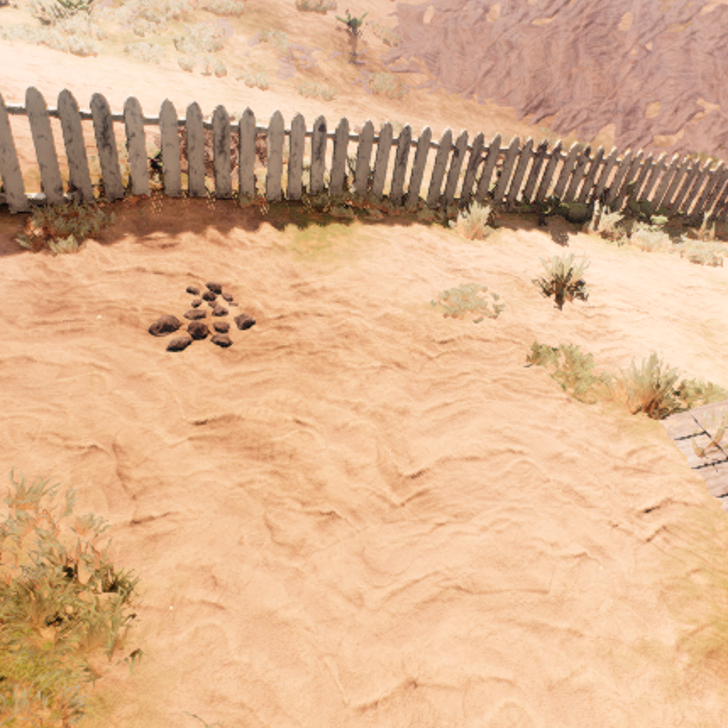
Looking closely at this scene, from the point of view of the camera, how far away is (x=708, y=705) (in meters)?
2.19

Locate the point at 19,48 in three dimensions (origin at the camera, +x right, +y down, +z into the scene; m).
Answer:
(-5.23, -4.77, 9.33)

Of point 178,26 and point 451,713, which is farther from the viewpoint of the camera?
point 178,26

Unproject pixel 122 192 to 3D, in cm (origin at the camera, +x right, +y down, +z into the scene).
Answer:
(-224, -158, 550)

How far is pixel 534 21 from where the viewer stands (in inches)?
526

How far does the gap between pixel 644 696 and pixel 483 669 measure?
28.4 inches

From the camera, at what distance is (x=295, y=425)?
143 inches

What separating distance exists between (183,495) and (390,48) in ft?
39.8

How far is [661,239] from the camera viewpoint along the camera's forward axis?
714 cm

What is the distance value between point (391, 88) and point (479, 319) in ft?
28.2

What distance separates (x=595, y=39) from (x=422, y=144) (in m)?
9.33

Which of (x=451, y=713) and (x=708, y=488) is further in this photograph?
(x=708, y=488)

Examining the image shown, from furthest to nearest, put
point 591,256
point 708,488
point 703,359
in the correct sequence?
point 591,256 → point 703,359 → point 708,488

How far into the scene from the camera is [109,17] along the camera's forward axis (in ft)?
36.5

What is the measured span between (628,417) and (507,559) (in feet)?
5.83

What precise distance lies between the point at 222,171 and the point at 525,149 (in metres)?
3.75

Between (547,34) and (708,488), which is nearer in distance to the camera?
(708,488)

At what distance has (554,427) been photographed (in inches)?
143

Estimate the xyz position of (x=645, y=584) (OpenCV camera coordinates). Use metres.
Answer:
(1.49, 1.17, 2.65)

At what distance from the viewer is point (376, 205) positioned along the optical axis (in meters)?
6.41

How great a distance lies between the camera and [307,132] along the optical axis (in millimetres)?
5905

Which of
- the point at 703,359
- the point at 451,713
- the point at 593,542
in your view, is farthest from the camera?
the point at 703,359

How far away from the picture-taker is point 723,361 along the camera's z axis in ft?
16.4
